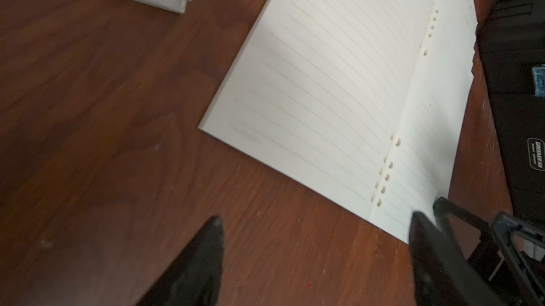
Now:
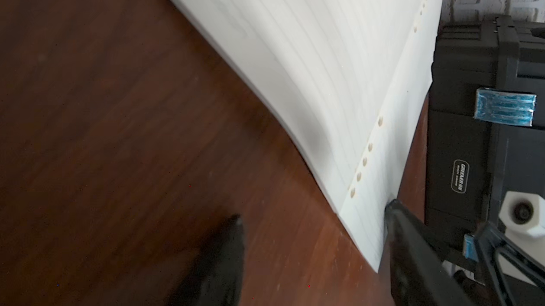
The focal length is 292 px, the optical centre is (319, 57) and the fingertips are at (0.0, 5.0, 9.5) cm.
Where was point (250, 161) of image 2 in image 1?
[283, 199]
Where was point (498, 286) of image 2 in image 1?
[517, 263]
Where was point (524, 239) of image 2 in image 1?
out of view
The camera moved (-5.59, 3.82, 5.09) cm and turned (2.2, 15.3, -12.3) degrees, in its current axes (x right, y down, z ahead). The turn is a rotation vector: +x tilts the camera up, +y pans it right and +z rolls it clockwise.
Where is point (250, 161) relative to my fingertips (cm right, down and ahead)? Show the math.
In image 1: (283, 199)
Lens distortion: small
Without the rotation = (283, 199) rotated by (-2.2, -15.3, 12.3) degrees = (163, 205)
Disparity in x = 163 − 250 = -87 px
Pixels from centre = 163 − 319 = -156 px
Depth = (focal length × move right − pixels from centre × move ahead) ÷ disparity = (292 × (-5.59) − (-156) × 5.09) ÷ (-87) = (-1632.28 − (-794.04)) ÷ (-87) = -838.24 ÷ (-87) = 9.6 cm
Right of the camera ≈ -2.2 cm
Down from the camera ≈ 3.2 cm
From the fingertips = (right, down, depth) − fingertips = (-2.2, 3.2, 9.6) − (0.0, 5.0, 9.5) = (-2.2, -1.8, 0.1) cm
If I closed now, would that point be between the fingertips? maybe
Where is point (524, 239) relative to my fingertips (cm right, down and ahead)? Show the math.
In image 1: out of view, so can't triangulate
Depth by eye ≈ 23.4 cm
Right of the camera ≈ 16.6 cm
Down from the camera ≈ 13.7 cm
From the fingertips = (right, down, depth) − fingertips = (16.6, 13.7, 23.4) − (0.0, 5.0, 9.5) = (16.6, 8.7, 13.9) cm
If I closed now, would that point be between the fingertips? no
